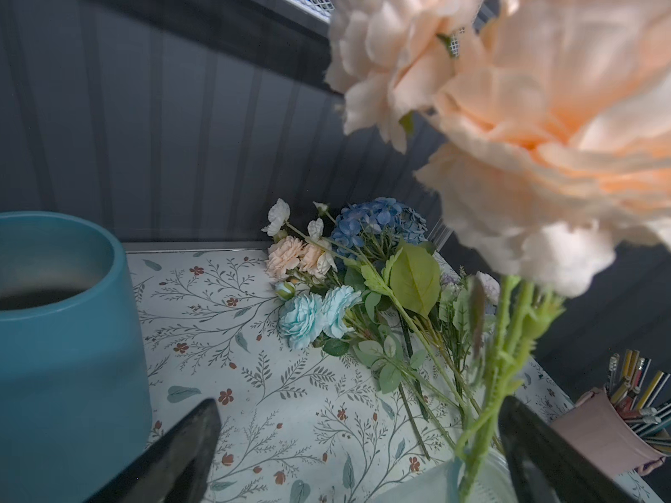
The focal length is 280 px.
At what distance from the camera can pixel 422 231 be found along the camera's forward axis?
576 mm

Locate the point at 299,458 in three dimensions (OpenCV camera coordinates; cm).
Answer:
(-3.8, 21.3, 31.5)

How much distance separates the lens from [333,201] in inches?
23.61

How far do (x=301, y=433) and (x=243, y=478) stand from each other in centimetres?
7.0

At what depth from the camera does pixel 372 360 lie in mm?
411

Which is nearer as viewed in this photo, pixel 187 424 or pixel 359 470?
pixel 187 424

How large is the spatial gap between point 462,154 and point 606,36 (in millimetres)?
32

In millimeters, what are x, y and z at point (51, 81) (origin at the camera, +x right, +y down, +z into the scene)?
(-299, -170, 327)

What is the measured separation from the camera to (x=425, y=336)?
1.419 ft

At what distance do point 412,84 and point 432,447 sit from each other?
426 mm

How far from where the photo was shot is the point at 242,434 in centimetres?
31.5

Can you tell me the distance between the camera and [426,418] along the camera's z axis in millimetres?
397

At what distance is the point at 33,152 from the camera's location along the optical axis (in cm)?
35.9

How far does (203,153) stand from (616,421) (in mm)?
691

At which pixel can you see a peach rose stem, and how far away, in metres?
[564,143], 0.054 metres

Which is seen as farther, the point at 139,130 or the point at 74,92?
the point at 139,130

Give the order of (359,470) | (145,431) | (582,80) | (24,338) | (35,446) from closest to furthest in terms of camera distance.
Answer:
(582,80)
(24,338)
(35,446)
(145,431)
(359,470)

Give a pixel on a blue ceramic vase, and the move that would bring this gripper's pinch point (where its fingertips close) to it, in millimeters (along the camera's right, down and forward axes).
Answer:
(41, 348), offset (-141, -9, 47)

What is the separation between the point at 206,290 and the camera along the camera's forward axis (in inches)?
17.09
